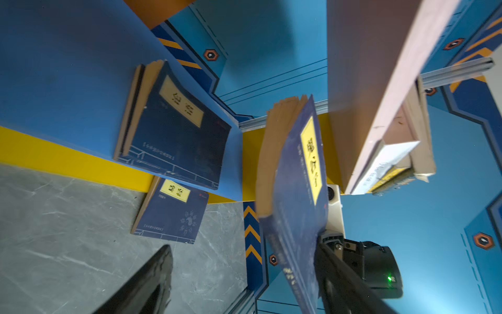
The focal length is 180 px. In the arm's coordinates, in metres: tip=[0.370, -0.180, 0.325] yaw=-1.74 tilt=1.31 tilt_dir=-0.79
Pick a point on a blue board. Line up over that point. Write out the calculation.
Blue board: pixel (67, 67)
Going straight down, the gripper lands at: (2, 250)
Offset right in the image ≈ -0.055 m, after correcting for the viewing angle (in raw pixels, the point is right of the landing spot)
Offset up in the image ≈ 0.154 m
Image right, in the arm's axes = (cos(yaw), sin(yaw)) = (cos(-1.74), sin(-1.74)) = (-0.168, -0.986)
Image up, in the arm's axes = (-sin(yaw), cos(yaw)) = (0.986, -0.168)
Move = offset right × image right + offset up × image up = -0.055 × (-0.168, -0.986) + 0.154 × (0.986, -0.168) = (0.161, 0.028) m
New position = tip + move = (0.370, -0.180) + (0.161, 0.028) = (0.531, -0.152) m
Distance to move = √(0.161² + 0.028²) = 0.163 m
Lined up already (within 0.02 m)? 0.163 ≥ 0.02, so no
